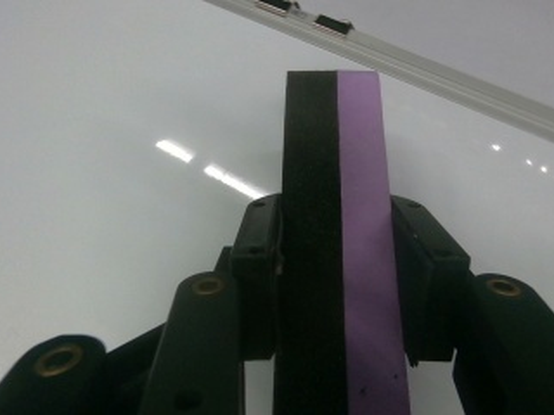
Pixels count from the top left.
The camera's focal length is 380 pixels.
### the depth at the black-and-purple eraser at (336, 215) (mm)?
89 mm

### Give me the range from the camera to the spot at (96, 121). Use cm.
16.9 cm

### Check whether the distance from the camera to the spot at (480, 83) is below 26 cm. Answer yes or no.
yes

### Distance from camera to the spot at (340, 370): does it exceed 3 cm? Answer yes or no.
yes

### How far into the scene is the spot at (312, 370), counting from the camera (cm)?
7.5 cm

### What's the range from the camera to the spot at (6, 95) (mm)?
176 mm

